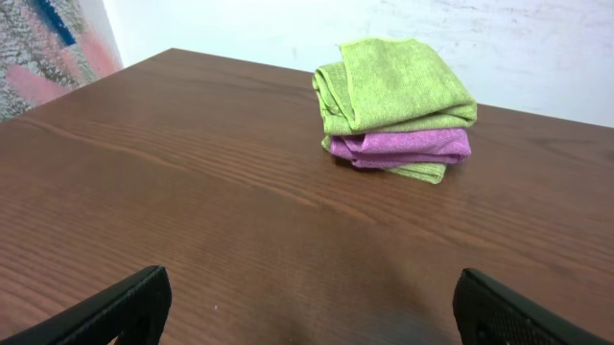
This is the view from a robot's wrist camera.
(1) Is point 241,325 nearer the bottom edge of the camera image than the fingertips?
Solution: yes
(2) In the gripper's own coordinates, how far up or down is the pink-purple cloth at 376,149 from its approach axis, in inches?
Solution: 1.9 inches down
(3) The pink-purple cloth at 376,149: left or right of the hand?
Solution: right
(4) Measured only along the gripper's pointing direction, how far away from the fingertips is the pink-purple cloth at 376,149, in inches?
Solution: 9.1 inches
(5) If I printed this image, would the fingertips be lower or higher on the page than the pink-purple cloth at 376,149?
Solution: lower
